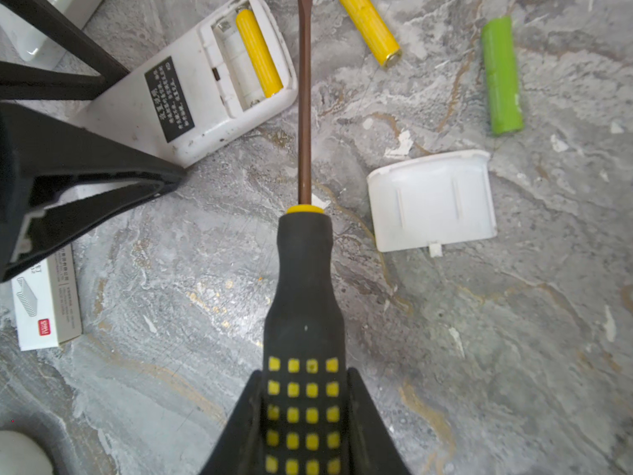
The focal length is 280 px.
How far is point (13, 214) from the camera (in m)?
0.08
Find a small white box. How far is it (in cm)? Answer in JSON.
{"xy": [45, 289], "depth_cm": 16.0}
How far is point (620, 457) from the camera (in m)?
0.11
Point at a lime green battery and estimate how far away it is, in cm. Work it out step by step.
Pixel: (496, 33)
Edges: (494, 19), (508, 131)
Apparent span = √((508 − 494)² + (131 − 19)²) = 113 px
True span ≈ 4.3 cm
Distance from the camera = focal length × true span / apparent span = 280 × 4.3 / 113 = 10.7 cm
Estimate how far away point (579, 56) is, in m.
0.11
